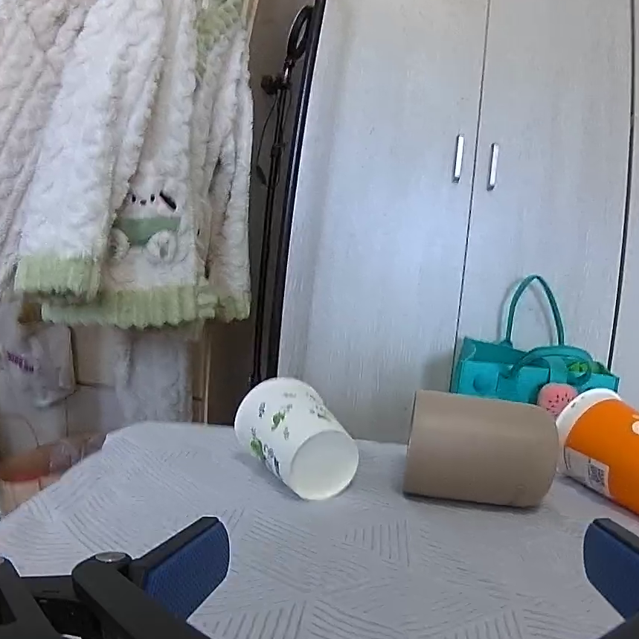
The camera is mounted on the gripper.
After rotating the frame by 180°, which direction from the brown cup at x=474, y=448, left or right, would you look to find the orange paper cup at x=614, y=448?

left

If the orange paper cup at x=614, y=448 must leave the photo by the nearest side, which way does it travel, right or left?

right

